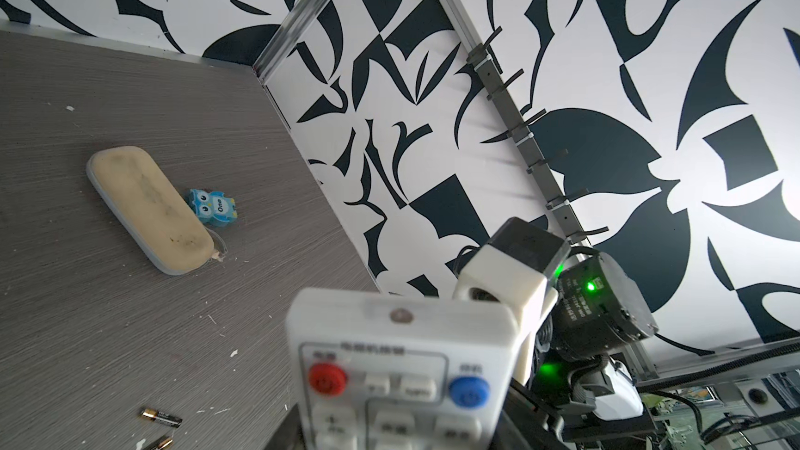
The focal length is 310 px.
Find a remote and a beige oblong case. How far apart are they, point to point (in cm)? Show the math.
Remote: pixel (400, 367), depth ≈ 6.4 cm
Beige oblong case: pixel (150, 209), depth ≈ 41.3 cm
Gap across the image ≈ 33.0 cm
Depth gap = 41.3 − 6.4 = 34.9 cm
Straight-line distance = √(gap across the image² + depth gap²) = √(33.0² + 34.9²) = 48.0 cm
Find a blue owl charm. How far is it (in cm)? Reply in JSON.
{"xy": [212, 207], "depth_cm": 50.9}
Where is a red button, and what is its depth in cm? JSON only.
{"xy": [326, 375], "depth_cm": 6.4}
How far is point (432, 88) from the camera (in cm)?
66.2
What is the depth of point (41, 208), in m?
0.364
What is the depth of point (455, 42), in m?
0.618
